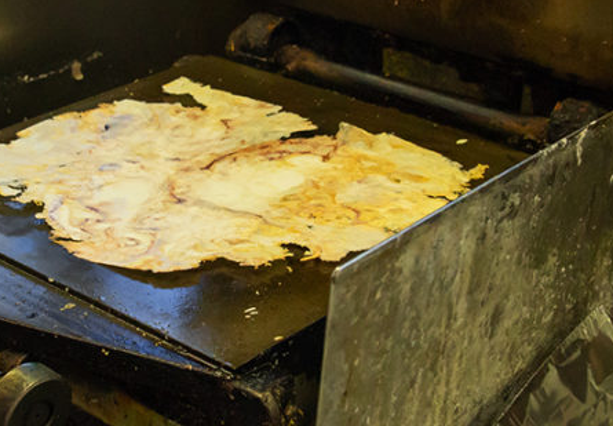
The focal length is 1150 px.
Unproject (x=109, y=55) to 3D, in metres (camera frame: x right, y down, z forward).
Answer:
(-0.29, -0.23, 1.68)

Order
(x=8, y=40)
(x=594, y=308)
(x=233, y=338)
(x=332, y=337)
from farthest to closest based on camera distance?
(x=8, y=40), (x=594, y=308), (x=233, y=338), (x=332, y=337)

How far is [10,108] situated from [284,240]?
0.55 metres

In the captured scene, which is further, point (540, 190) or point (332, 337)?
point (540, 190)

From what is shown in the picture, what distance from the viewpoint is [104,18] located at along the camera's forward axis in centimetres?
165

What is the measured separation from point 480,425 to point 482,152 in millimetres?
387

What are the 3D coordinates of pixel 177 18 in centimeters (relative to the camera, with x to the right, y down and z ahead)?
(-20, -30, 175)

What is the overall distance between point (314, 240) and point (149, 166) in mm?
283

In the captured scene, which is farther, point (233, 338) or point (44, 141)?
point (44, 141)

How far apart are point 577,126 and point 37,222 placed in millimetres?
642

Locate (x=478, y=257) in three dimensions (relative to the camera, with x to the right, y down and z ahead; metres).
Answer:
(0.15, 0.04, 1.06)

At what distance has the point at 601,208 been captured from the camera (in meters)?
1.24

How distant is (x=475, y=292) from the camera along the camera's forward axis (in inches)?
42.3

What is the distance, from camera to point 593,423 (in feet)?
4.00

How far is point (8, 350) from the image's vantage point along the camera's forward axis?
110 cm

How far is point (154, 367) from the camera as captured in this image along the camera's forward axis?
1018mm

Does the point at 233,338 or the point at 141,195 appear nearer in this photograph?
the point at 233,338

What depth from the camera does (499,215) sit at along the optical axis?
1058 millimetres

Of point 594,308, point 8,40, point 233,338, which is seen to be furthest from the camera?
point 8,40

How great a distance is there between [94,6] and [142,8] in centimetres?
9

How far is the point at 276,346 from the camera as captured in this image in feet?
3.40

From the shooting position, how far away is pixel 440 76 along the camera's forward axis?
171cm

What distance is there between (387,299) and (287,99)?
0.71 m
